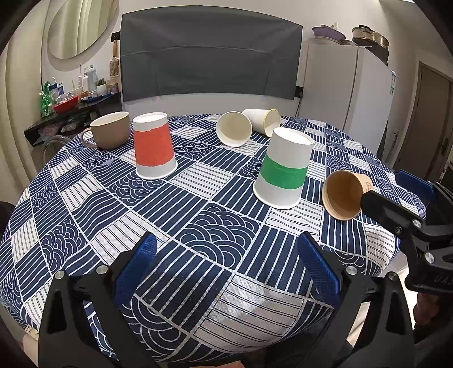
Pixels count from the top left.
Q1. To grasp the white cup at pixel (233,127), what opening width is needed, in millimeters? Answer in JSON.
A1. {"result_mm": 73}

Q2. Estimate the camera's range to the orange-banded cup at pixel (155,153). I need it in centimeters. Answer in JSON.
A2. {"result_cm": 23.8}

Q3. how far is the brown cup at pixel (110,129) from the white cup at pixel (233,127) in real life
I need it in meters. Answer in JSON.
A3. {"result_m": 0.263}

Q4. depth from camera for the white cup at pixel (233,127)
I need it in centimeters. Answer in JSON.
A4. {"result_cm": 35.1}

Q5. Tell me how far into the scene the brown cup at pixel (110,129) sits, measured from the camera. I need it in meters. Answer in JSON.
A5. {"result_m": 0.293}

